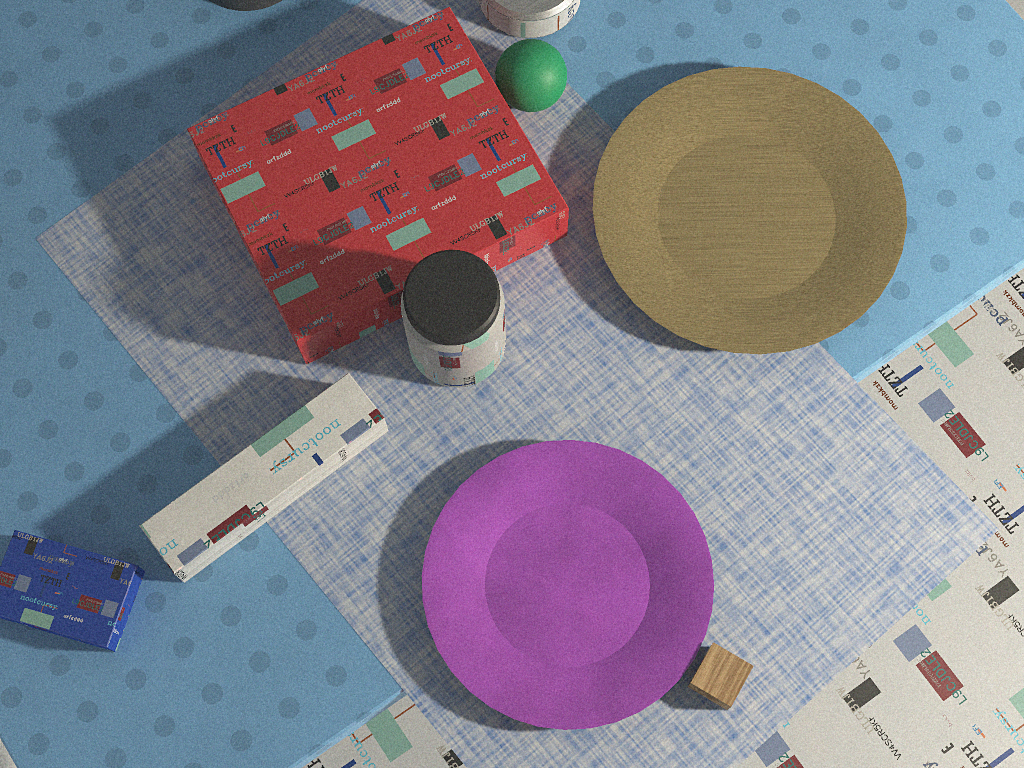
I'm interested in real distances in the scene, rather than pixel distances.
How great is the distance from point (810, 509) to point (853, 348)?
13.1 cm

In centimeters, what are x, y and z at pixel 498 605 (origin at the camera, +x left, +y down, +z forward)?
(1.0, 15.9, 109.7)

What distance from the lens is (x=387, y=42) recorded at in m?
1.18

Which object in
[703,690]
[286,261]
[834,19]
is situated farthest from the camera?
[834,19]

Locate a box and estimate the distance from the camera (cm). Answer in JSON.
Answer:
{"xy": [377, 179], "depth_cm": 114.7}

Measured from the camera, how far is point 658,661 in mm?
1075

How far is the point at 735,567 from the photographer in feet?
3.63

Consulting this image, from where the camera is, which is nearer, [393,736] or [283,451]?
[283,451]

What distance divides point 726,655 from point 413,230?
0.38m

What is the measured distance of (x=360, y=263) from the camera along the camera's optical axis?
1.13 metres

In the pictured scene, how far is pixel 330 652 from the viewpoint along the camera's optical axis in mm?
1092

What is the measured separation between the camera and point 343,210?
44.86 inches

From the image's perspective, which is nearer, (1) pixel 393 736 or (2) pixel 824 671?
(2) pixel 824 671

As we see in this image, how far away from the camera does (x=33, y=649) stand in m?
1.09

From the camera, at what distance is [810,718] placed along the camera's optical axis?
1.72 metres

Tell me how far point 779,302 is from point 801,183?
0.10 metres

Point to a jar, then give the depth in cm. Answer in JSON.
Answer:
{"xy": [454, 318], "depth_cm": 105.6}

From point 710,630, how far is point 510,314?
28.1 cm

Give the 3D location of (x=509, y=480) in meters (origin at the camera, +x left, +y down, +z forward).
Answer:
(0.002, 0.071, 1.116)
